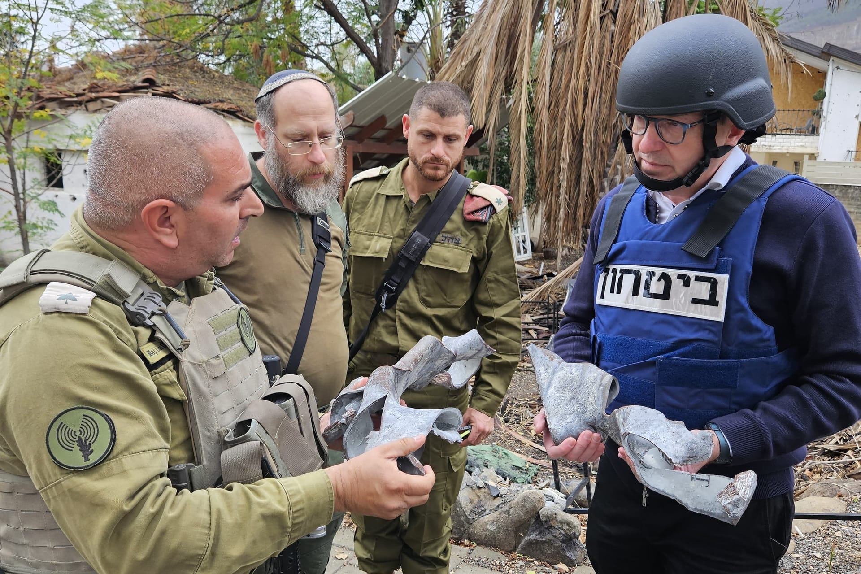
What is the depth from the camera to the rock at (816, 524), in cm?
339.5
